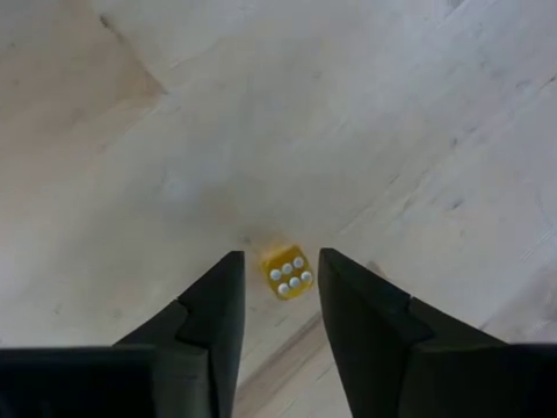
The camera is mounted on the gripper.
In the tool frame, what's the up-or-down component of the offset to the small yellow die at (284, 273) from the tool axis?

down by 0.009 metres

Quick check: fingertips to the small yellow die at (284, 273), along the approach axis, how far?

0.014 metres

